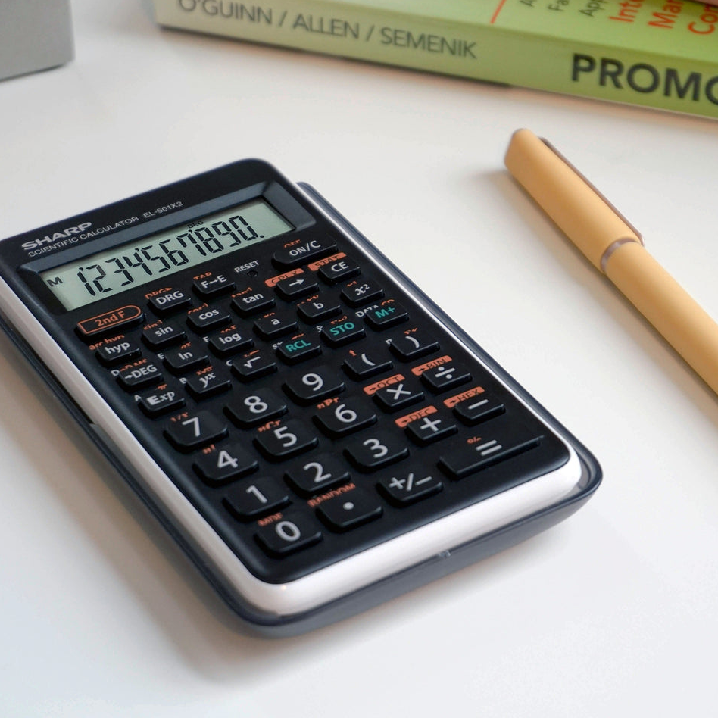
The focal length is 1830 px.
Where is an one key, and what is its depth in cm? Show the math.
Pixel: (484, 452)
Endpoints: (441, 465), (537, 436)
Size in the image = √((537 − 441)² + (465 − 436)²) = 100 px
Physical size ≈ 2.3 cm
Distance = focal length × physical size ÷ size in the image = 1830 × 2.3 ÷ 100 = 42.1 cm
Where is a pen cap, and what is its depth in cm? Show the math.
Pixel: (566, 197)
Endpoints: (511, 135), (612, 244)
Size in the image = √((612 − 511)² + (244 − 135)²) = 149 px
Physical size ≈ 4.2 cm
Distance = focal length × physical size ÷ size in the image = 1830 × 4.2 ÷ 149 = 51.6 cm
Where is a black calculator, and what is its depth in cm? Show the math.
Pixel: (280, 392)
Endpoints: (12, 238), (521, 538)
Size in the image = √((521 − 12)² + (538 − 238)²) = 591 px
Physical size ≈ 14.0 cm
Distance = focal length × physical size ÷ size in the image = 1830 × 14.0 ÷ 591 = 43.4 cm
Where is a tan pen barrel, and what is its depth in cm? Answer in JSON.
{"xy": [693, 335], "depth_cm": 47.4}
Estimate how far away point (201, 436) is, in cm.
42.0
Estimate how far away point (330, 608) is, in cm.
39.3
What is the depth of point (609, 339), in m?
0.487
